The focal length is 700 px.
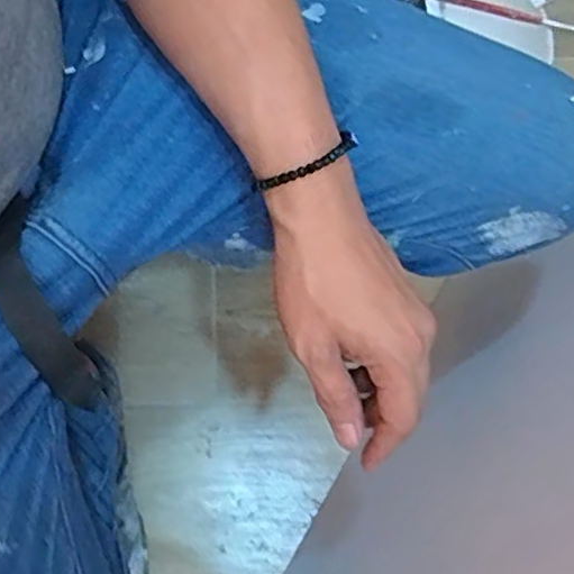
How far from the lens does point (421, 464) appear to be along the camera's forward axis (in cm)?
69.3

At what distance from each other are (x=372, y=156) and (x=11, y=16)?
0.217 metres

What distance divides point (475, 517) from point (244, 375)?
0.272 metres

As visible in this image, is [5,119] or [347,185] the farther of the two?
[347,185]

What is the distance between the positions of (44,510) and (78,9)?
0.292 m

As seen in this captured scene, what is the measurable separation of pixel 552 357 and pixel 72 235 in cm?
42.9

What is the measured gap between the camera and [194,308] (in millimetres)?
782

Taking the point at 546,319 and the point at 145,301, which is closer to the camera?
the point at 546,319

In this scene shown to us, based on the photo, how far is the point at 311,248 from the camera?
37.7 cm

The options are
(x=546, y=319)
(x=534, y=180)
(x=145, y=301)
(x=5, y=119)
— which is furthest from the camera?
(x=145, y=301)

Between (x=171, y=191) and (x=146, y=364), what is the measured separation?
390 mm

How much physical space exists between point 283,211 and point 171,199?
0.241 feet

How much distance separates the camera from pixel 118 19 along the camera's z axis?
16.20 inches

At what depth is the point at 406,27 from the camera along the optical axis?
1.412 ft

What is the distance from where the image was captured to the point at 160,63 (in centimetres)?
41.4

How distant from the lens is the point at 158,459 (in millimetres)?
748

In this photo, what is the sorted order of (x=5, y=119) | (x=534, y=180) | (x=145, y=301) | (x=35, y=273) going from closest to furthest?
(x=5, y=119), (x=35, y=273), (x=534, y=180), (x=145, y=301)

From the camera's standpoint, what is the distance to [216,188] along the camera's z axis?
1.374 ft

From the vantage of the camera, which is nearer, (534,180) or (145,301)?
(534,180)

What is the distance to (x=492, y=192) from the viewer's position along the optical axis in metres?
0.436

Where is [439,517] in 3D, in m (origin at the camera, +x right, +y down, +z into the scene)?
(0.130, 0.200, 0.650)

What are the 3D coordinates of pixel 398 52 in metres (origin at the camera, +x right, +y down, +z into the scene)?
(0.064, -0.139, 0.420)

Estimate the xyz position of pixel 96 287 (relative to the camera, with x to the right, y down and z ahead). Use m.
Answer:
(-0.111, 0.000, 0.397)
